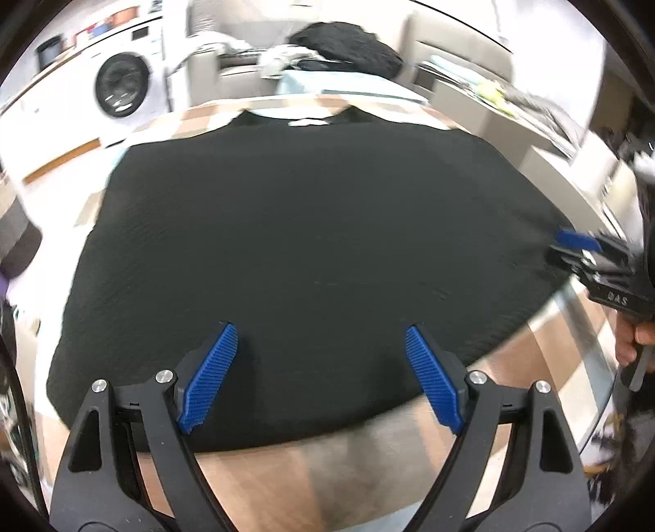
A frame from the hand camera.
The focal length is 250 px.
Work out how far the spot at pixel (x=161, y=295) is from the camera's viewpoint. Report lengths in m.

Approx. 0.139m

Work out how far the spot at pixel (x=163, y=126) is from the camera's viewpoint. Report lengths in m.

Approx. 0.352m

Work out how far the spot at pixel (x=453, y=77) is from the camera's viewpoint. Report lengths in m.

Approx. 1.708m

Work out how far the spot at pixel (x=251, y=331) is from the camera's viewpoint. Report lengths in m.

Approx. 0.133m

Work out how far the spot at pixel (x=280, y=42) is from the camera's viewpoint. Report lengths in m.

Approx. 1.496m

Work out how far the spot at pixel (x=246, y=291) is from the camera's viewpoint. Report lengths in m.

Approx. 0.149m

